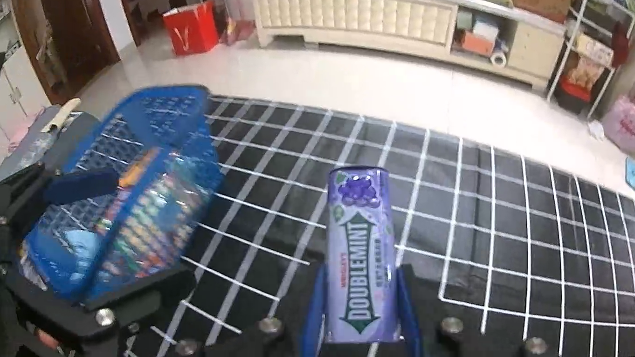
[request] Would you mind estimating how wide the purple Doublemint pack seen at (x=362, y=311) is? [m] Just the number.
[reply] 0.029
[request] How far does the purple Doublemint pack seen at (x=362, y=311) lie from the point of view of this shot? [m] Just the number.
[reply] 0.107
